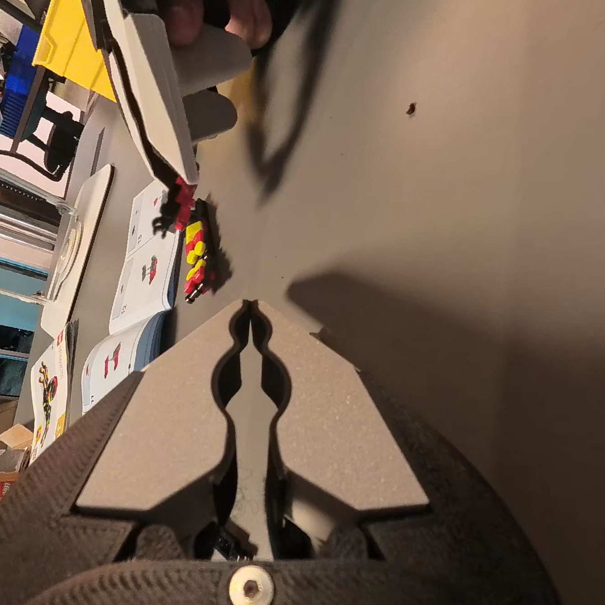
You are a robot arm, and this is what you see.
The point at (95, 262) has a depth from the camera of 38.9 cm.
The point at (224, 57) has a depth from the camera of 18.0 cm.
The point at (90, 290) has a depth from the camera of 37.3 cm.
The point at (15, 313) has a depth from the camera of 382.0 cm.
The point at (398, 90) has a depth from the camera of 15.5 cm.
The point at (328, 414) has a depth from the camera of 8.2 cm.
